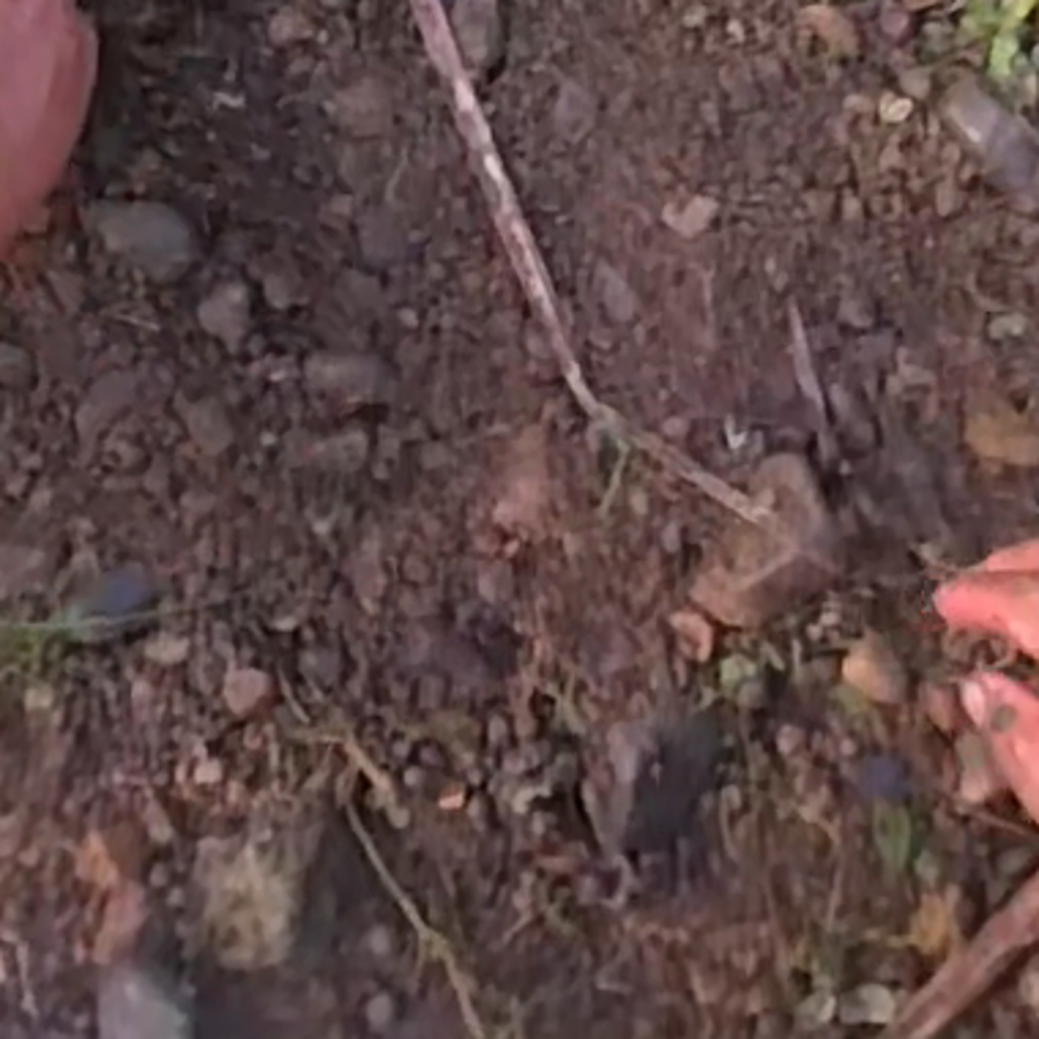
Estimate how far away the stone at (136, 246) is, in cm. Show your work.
Edge pixels: (92, 206), (189, 270)
Real size ~ 3.7 cm
Apparent size = sqrt((189 - 92)**2 + (270 - 206)**2) = 116 px
Focal length ~ 1530 px
Depth = focal length * real size / apparent size = 1530 * 3.7 / 116 = 48.8 cm
